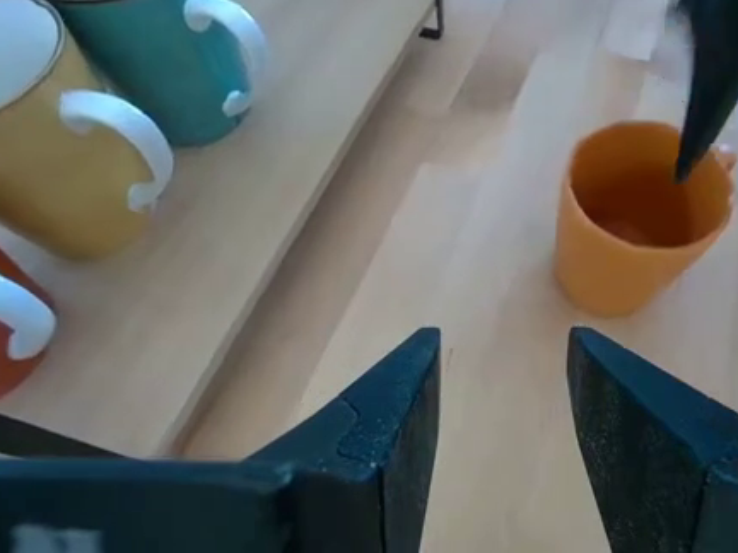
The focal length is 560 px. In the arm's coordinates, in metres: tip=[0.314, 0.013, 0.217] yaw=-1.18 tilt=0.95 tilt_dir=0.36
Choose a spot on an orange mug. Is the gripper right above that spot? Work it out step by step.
Orange mug: pixel (641, 222)
Going straight down, the gripper lands at: (456, 526)
Gap right in the picture: about 0.123 m
Gap up in the picture: about 0.175 m
Picture right, in the arm's axes = (cos(yaw), sin(yaw)) = (cos(-1.18), sin(-1.18)) = (0.381, -0.925)
Picture up, in the arm's axes = (-sin(yaw), cos(yaw)) = (0.925, 0.381)
Move = gap right * picture right + gap up * picture up = 0.123 * (0.381, -0.925) + 0.175 * (0.925, 0.381) = (0.209, -0.047) m
Target = tip + move = (0.314, 0.013) + (0.209, -0.047) = (0.523, -0.034) m
Length of the move = sqrt(0.209^2 + (-0.047)^2) = 0.214 m
Lined up (within 0.02 m)? 0.214 >= 0.02, so no
